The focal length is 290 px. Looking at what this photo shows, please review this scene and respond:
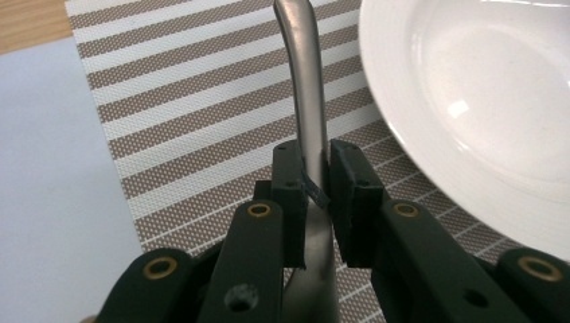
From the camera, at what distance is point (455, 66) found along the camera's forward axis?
182mm

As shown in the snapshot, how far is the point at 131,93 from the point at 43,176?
0.198ft

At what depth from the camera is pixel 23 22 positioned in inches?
6.99

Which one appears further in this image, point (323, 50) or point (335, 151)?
point (323, 50)

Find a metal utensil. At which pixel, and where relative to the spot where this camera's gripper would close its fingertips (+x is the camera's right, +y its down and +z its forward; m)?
[305, 101], offset (-0.003, -0.023, -0.011)

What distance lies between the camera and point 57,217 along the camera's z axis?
13.9 centimetres

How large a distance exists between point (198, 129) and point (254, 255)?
4.56 inches

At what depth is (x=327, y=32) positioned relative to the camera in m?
0.191

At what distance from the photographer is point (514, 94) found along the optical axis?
0.181m

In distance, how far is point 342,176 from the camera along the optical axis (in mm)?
88

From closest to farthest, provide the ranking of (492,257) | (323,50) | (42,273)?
(42,273) < (492,257) < (323,50)

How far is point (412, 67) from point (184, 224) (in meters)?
0.144

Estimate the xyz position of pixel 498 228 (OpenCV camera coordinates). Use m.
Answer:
(0.089, 0.028, 0.121)

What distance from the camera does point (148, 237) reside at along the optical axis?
14.0 centimetres

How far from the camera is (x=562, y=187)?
0.505 feet

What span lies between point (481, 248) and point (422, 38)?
125mm

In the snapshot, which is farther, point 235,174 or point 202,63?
point 202,63

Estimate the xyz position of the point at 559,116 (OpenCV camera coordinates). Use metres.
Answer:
(0.168, -0.028, 0.178)

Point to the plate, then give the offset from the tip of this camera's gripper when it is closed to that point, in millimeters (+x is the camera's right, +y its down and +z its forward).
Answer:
[471, 101], offset (104, -38, 65)
